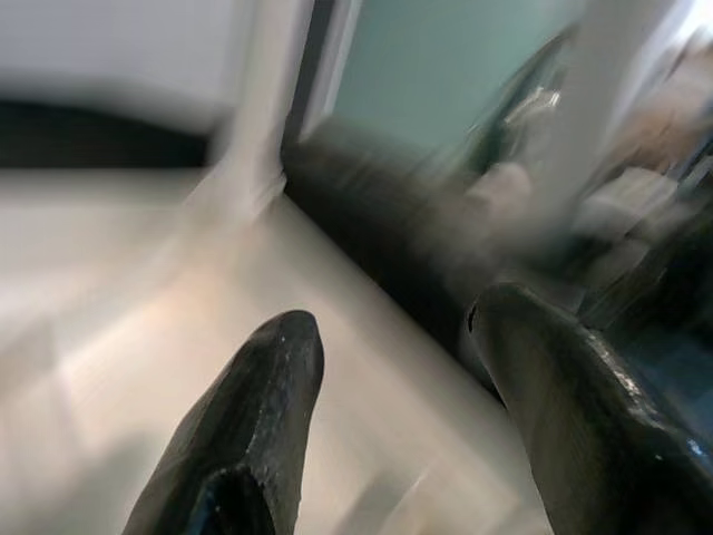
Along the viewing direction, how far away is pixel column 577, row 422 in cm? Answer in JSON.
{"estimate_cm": 6.5}

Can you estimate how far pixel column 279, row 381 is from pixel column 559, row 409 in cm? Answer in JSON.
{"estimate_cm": 4.3}

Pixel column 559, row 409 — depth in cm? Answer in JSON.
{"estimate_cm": 6.9}

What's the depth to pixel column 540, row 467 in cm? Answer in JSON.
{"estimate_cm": 7.2}

